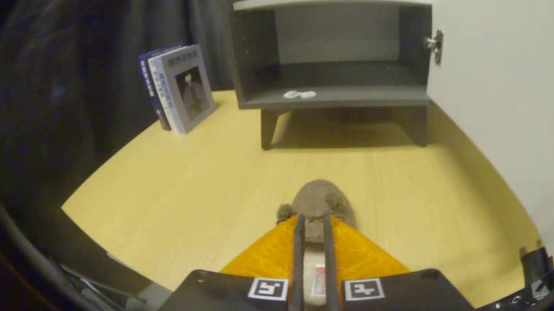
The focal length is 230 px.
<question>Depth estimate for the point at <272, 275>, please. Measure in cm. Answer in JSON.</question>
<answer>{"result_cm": 8.5}</answer>
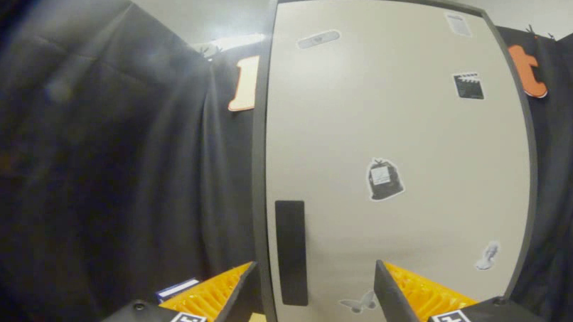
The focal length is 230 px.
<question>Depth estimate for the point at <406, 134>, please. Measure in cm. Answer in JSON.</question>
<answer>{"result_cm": 23.6}</answer>
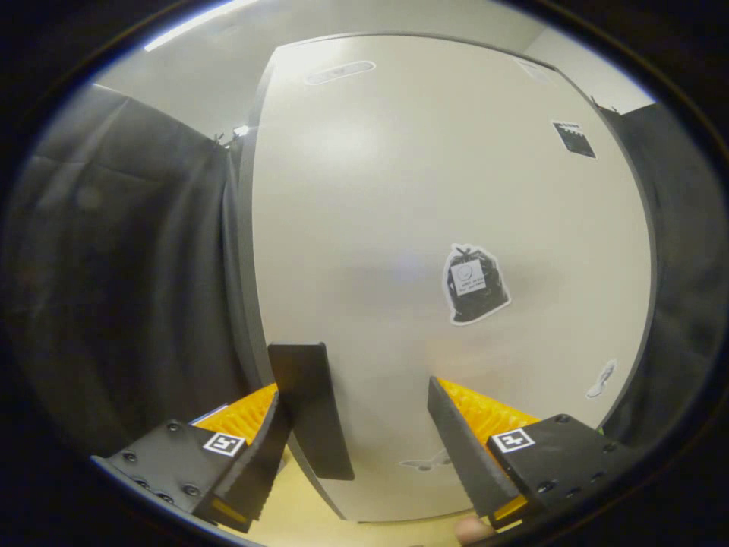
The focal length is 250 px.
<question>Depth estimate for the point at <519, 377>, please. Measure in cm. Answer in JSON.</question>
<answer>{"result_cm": 12.0}</answer>
